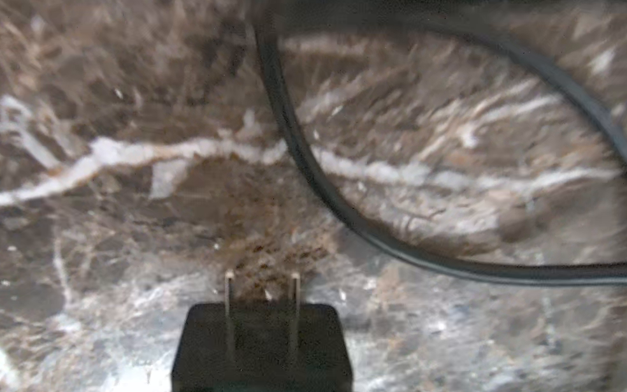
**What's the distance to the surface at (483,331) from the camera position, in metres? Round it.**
Estimated at 0.14 m.

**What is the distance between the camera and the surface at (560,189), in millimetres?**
Somewhere near 131 mm.

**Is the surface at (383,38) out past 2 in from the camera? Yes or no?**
Yes.

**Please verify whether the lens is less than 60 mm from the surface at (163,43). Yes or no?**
No.

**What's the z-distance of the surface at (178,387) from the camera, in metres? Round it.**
That's 0.08 m.

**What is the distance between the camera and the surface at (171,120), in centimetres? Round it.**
That's 11 cm.

